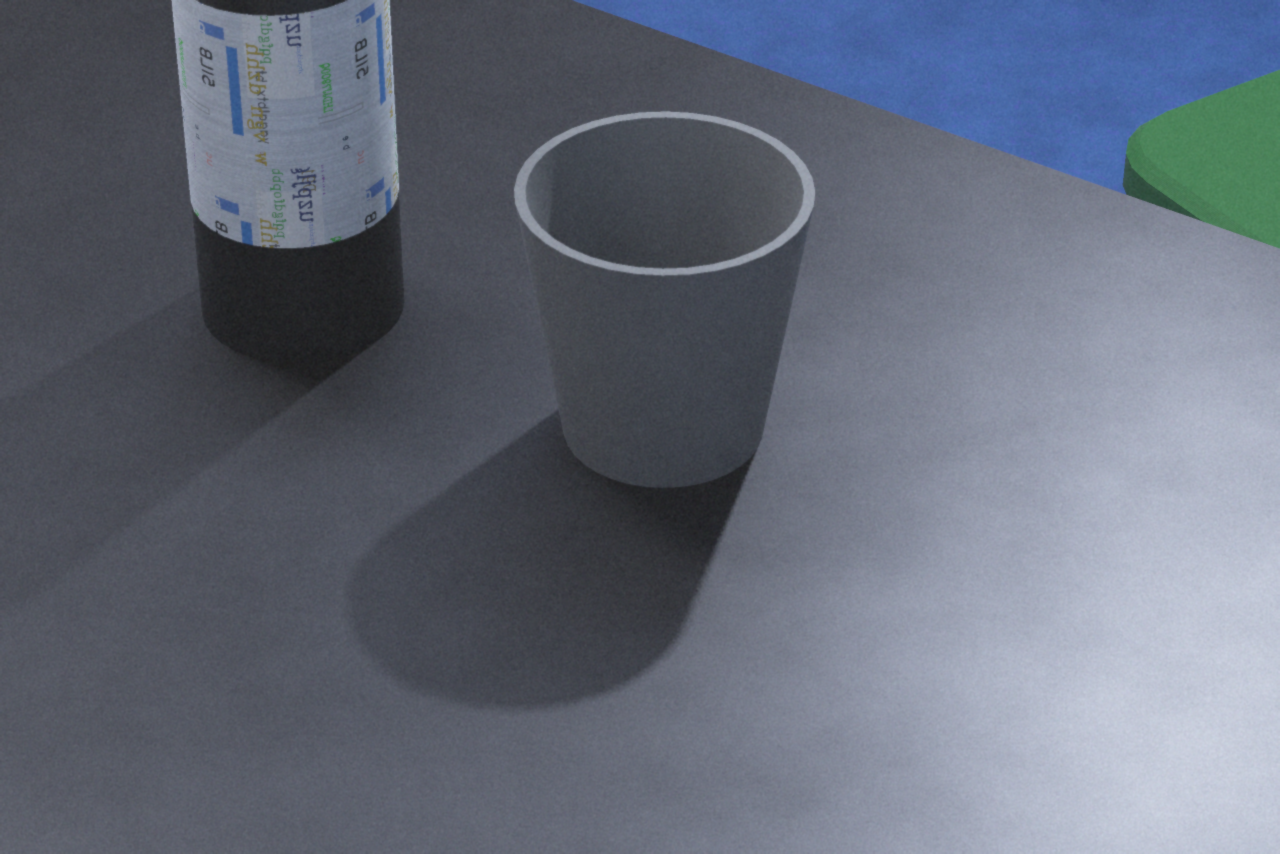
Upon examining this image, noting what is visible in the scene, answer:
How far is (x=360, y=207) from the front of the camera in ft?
3.105

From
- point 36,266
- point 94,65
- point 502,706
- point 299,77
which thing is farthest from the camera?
point 94,65

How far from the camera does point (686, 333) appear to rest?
0.880 meters

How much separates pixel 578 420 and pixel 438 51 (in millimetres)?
234

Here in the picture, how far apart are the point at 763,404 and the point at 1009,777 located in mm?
144

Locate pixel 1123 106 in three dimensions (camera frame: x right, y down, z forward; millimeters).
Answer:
(360, -238, 2488)

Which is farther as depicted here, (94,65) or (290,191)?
(94,65)

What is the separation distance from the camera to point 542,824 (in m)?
0.815

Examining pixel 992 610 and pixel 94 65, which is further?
pixel 94 65

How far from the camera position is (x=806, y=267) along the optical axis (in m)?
1.008

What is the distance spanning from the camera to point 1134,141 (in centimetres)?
158.8

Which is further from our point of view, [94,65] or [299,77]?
[94,65]

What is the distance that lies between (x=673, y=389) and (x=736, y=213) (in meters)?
0.065

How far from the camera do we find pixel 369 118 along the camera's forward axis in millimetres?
934

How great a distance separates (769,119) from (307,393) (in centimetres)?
20.2

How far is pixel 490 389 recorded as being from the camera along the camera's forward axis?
95.8 cm

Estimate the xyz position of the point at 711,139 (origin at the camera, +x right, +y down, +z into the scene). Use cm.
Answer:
(2.0, -8.0, 92.7)

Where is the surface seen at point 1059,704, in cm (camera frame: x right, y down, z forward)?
(10.7, 7.1, 85.0)

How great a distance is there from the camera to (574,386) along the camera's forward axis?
0.909 meters

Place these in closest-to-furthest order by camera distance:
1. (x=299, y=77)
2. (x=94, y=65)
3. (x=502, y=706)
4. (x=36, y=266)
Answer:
1. (x=502, y=706)
2. (x=299, y=77)
3. (x=36, y=266)
4. (x=94, y=65)

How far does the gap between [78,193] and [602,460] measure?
219 millimetres

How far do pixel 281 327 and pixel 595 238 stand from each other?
0.097m

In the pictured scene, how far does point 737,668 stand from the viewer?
86.1cm
